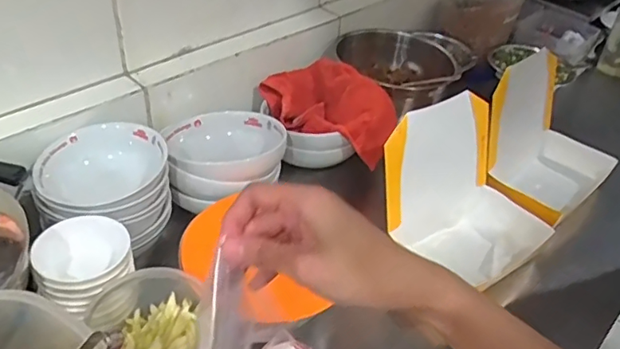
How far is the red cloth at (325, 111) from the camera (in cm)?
85.9
